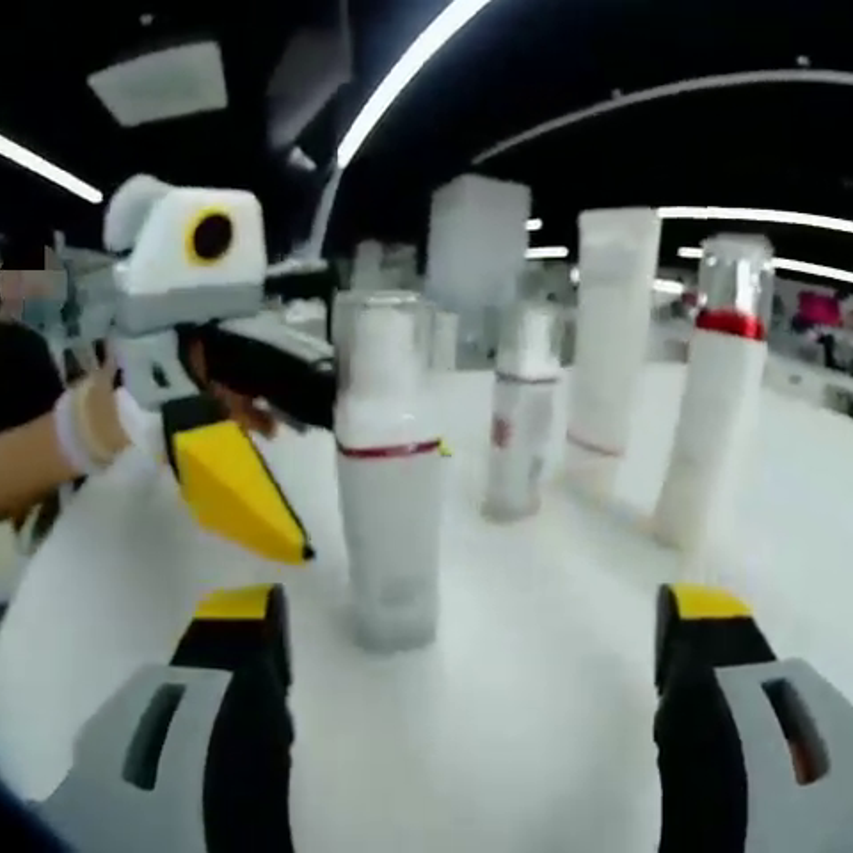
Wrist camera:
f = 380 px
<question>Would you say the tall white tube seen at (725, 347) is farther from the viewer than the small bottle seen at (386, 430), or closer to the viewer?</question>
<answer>farther</answer>
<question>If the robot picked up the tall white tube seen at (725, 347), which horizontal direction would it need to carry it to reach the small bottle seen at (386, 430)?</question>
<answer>left</answer>
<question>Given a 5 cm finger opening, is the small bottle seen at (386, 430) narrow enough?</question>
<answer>yep</answer>
